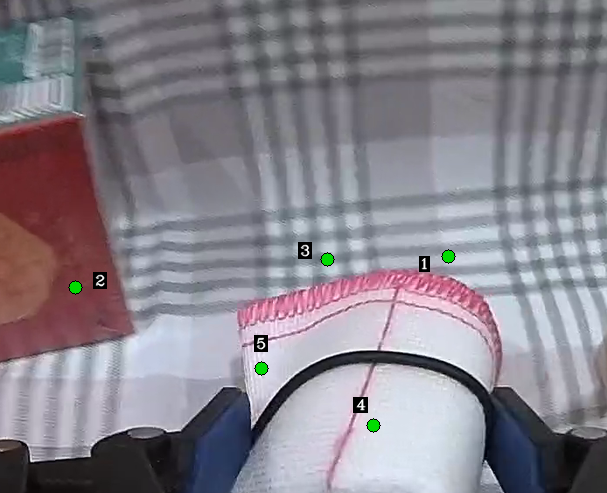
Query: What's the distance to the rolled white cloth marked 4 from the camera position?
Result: About 12.2 cm.
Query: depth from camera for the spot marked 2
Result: I'd say 19.6 cm.
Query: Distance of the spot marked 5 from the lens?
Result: 15.1 cm from the camera.
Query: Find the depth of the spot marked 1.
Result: The depth is 24.0 cm.
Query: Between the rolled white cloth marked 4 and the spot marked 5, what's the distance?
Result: Best guess: 3.7 cm.
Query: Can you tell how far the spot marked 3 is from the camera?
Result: Depth: 24.1 cm.
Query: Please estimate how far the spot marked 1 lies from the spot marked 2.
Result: Somewhere around 13.4 cm.
